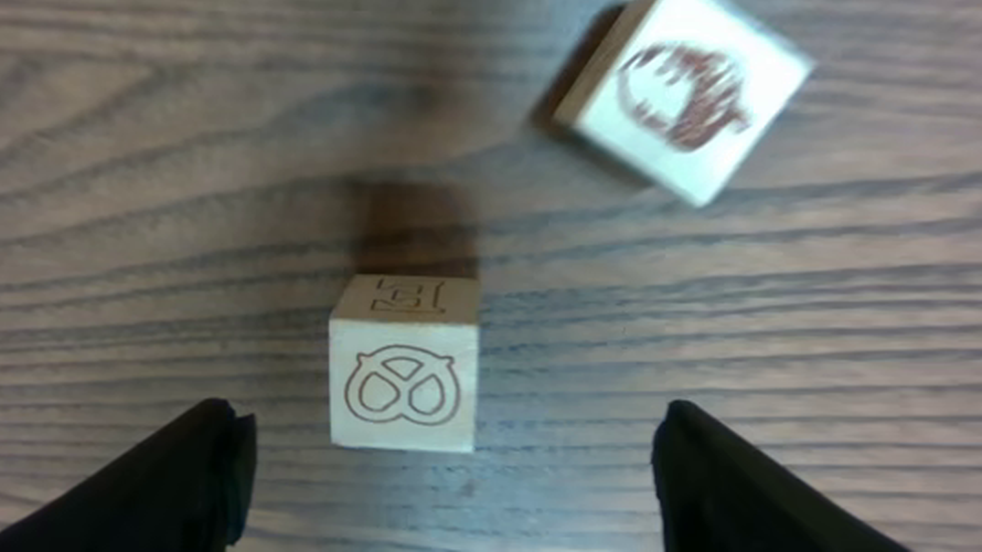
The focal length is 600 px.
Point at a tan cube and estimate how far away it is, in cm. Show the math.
Location: (405, 320)
Edge pixels: (330, 359), (476, 366)
Apparent size = √((476 - 330)² + (366 - 359)²) = 146 px
Physical size ≈ 3.0 cm
Distance = focal length × physical size / apparent size = 600 × 3.0 / 146 = 12.3 cm
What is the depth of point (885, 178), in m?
0.13
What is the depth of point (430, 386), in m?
0.12
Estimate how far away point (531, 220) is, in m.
0.14
